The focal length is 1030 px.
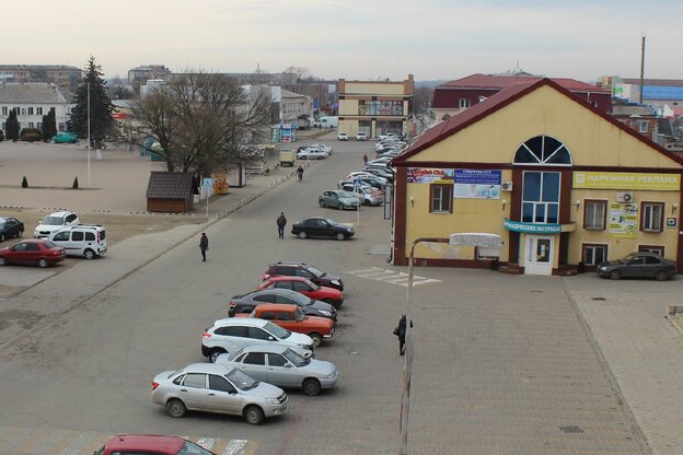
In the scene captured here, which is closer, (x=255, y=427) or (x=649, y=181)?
(x=255, y=427)

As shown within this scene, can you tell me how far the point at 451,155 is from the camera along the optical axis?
150 feet

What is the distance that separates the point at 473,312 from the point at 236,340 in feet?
36.8

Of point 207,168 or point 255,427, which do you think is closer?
point 255,427

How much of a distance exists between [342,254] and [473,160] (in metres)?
7.70

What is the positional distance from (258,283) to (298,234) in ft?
43.5

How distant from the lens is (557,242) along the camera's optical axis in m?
44.7

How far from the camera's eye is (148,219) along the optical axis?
58765 mm

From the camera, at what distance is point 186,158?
6643 centimetres

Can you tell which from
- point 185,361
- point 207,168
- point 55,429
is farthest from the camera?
point 207,168

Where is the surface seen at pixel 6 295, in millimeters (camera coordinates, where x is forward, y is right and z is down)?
(36425, -12163, 2480)

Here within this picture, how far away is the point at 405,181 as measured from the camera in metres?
46.2

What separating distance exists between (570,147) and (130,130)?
37315mm

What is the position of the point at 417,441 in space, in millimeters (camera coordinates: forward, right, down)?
(22798, 1653, 4697)

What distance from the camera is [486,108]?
46.2m

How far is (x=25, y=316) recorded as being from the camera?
33320 millimetres

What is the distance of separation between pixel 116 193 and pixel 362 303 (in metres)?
38.2

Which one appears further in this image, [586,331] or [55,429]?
[586,331]

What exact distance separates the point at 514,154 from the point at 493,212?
8.72ft

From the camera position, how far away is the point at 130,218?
5910cm

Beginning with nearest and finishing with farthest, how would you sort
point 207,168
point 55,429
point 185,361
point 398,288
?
point 55,429, point 185,361, point 398,288, point 207,168

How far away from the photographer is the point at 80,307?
34.9 meters

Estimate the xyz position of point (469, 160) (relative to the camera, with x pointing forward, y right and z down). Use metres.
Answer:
(45.53, 5.47, -2.91)
